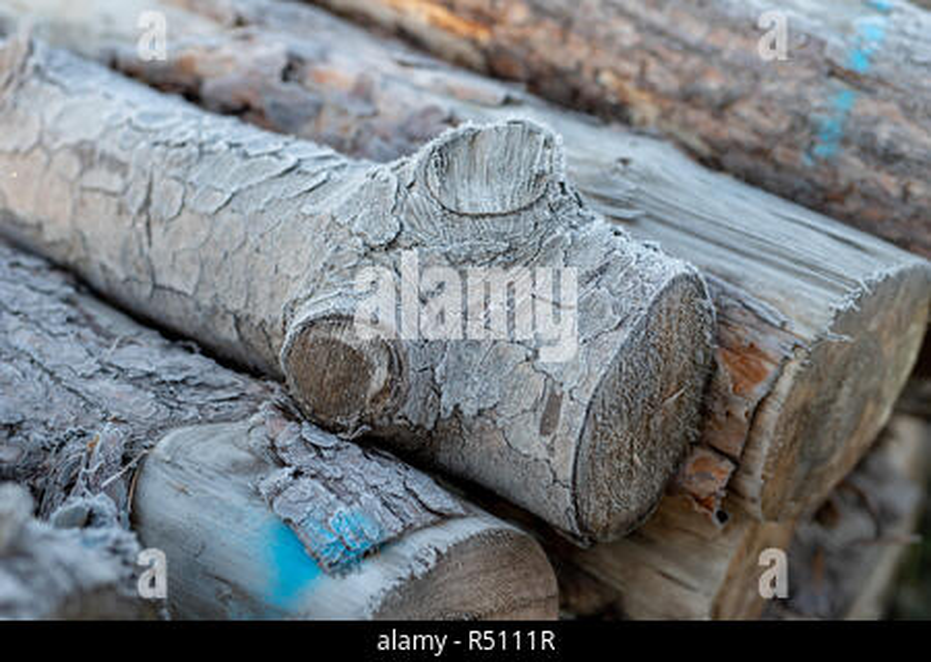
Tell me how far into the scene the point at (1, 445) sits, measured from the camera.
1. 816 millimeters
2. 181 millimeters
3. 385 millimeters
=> 1
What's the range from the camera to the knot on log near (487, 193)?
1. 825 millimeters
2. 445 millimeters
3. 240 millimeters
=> 1
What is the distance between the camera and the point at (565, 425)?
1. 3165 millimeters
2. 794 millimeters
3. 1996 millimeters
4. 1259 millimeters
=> 2
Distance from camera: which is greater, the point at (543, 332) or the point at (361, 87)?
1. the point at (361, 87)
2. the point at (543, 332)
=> 1
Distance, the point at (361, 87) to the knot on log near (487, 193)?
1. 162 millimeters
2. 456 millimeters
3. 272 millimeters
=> 3
